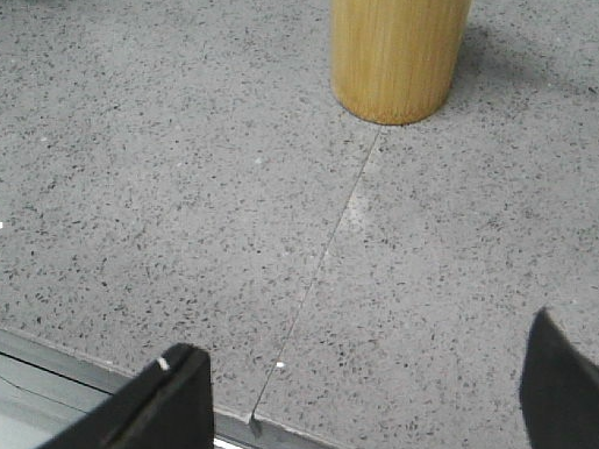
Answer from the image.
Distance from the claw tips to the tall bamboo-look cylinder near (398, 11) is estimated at 22.8cm.
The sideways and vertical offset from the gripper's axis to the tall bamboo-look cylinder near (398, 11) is 1.9cm right and 7.0cm up.
